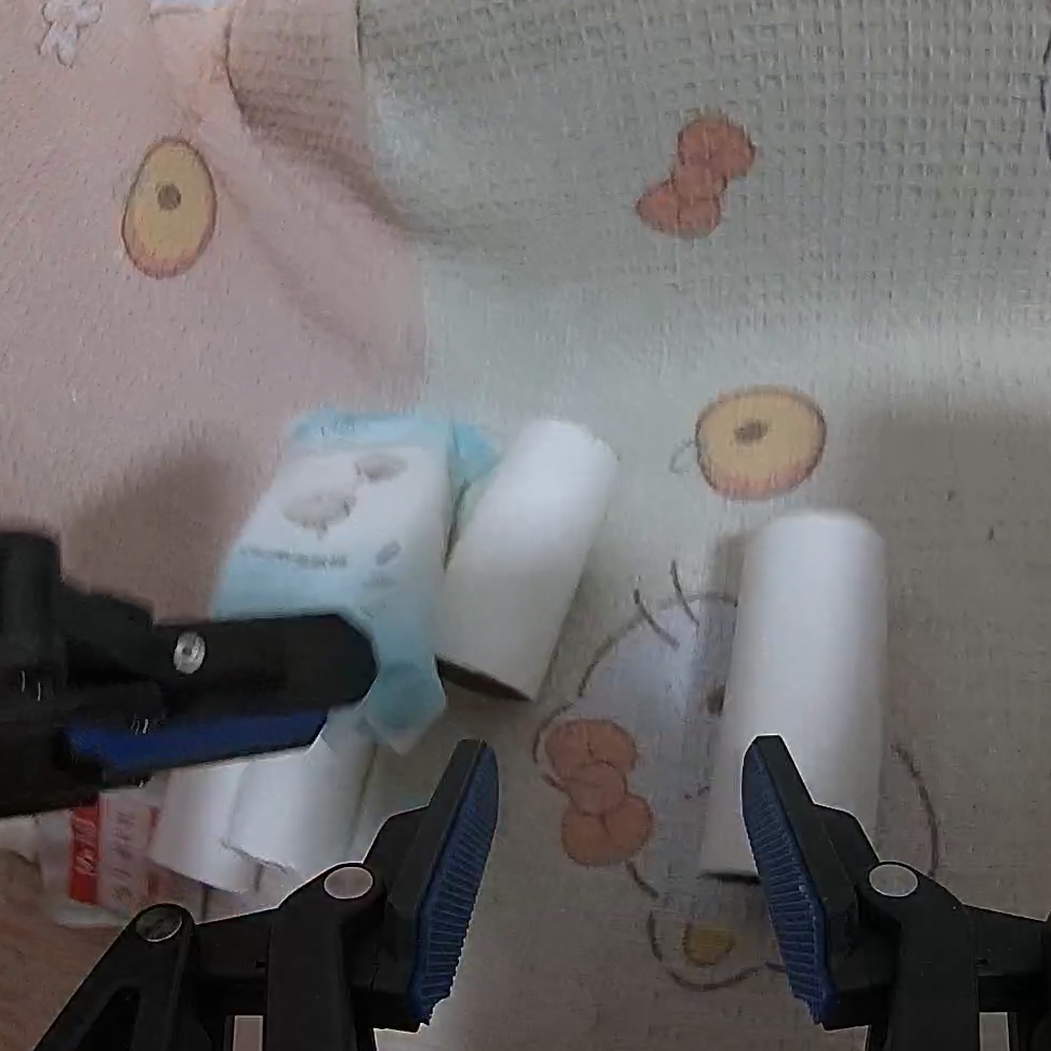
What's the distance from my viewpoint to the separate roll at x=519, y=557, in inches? 8.5 in
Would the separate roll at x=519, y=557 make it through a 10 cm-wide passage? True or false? True
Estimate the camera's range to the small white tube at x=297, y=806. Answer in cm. 19.6 cm
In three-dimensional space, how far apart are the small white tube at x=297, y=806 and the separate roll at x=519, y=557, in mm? 114 mm
